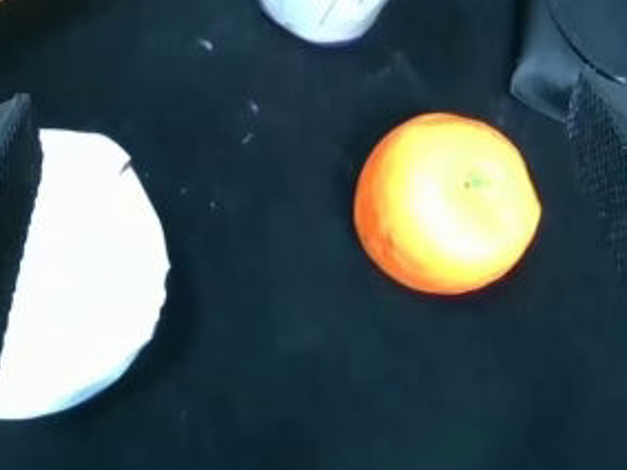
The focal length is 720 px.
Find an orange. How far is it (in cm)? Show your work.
Position in the image: (448, 202)
Edges: (360, 183), (537, 228)
Size in pixels = sqrt((537 - 360)^2 + (228 - 183)^2) = 183 px
Actual size: about 7.2 cm
Depth = focal length * actual size / size in pixels = 720 * 7.2 / 183 = 28.3 cm
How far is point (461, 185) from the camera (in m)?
0.281
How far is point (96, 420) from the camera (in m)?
0.263
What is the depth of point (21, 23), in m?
0.318
